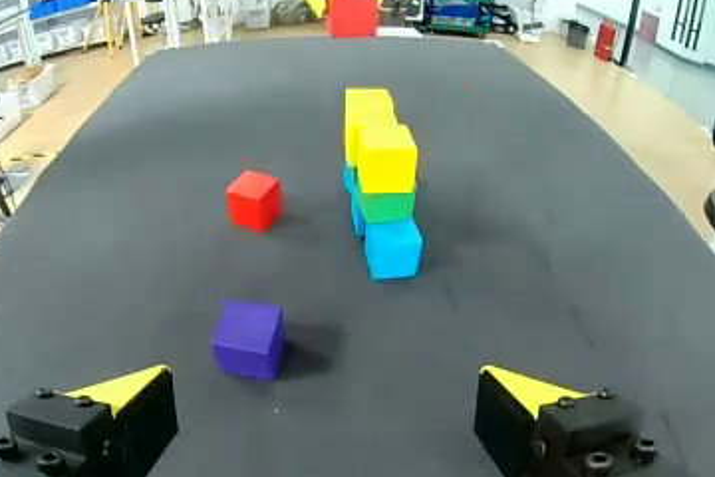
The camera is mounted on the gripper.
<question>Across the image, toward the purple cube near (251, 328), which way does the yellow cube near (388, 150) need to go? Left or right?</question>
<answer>left</answer>
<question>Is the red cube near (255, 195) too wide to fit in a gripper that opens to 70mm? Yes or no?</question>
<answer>no</answer>
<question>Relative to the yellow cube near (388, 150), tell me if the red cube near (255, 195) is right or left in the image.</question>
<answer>left</answer>
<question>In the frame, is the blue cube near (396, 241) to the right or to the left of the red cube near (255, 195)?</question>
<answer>right</answer>
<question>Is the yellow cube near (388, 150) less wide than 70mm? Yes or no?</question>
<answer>yes</answer>
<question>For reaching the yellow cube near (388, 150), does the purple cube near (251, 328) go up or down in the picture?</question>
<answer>up</answer>
